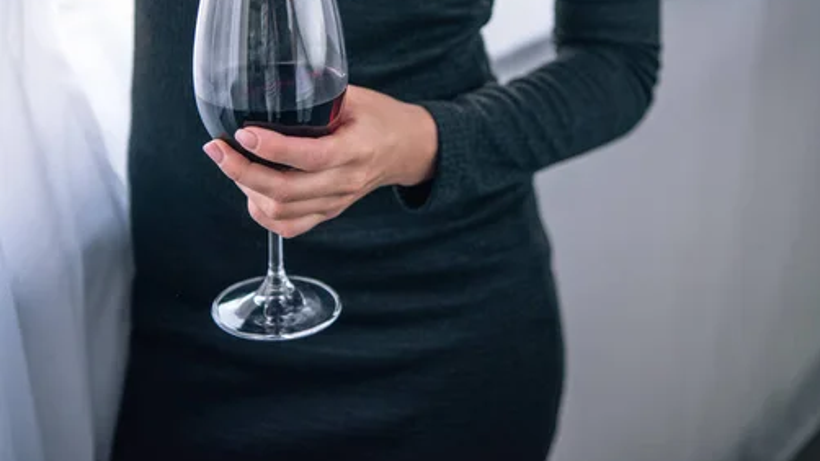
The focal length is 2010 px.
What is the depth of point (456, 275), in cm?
136.5
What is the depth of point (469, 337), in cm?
137.6
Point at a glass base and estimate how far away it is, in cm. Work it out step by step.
Pixel: (281, 321)
Edges: (211, 313), (338, 308)
Apparent size = √((338 - 211)² + (313 - 308)²) = 127 px
Actual size ≈ 7.7 cm
Distance from the camera = focal length · actual size / apparent size = 2010 · 7.7 / 127 = 121.9 cm
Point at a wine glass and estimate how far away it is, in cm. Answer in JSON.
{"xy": [273, 92], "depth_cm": 107.7}
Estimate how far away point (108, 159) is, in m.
1.354
